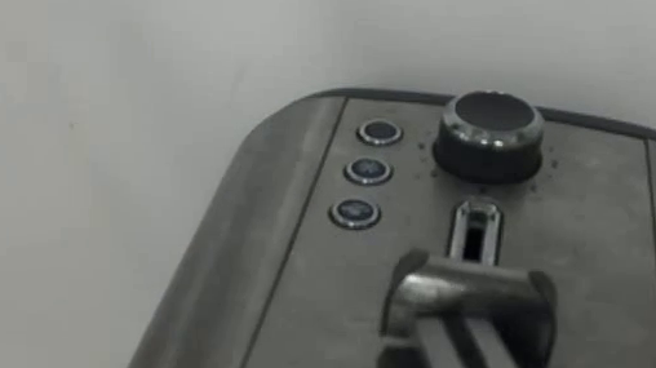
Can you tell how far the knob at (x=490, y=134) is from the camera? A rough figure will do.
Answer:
23 cm
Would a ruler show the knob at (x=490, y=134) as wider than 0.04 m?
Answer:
No
